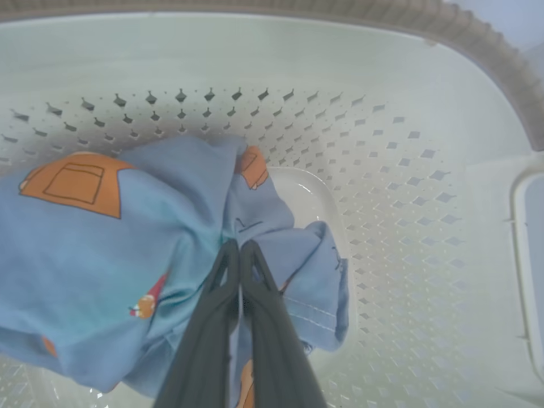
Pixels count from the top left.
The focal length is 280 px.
the spot at pixel (405,215) camera depth = 0.175 meters
distance the spot at pixel (405,215) to the spot at pixel (358,105) = 0.074 meters
estimated depth of the spot at pixel (284,130) = 0.166 meters
sensor-to-spot at pixel (427,318) distance = 0.171 meters
the spot at pixel (358,105) depth estimate = 0.145 meters
the spot at pixel (509,169) z-depth = 0.126 meters
